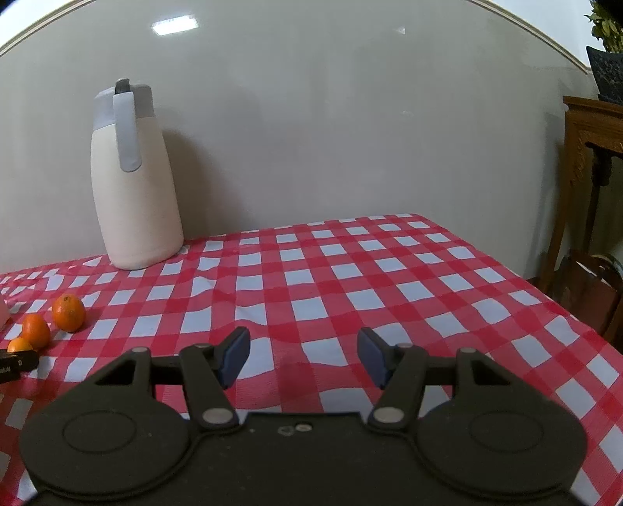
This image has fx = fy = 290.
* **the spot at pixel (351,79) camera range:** 43.0cm
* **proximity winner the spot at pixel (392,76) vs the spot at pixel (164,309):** The spot at pixel (164,309)
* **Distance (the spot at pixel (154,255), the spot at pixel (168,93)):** 27.3cm
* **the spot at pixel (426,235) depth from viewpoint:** 41.2cm
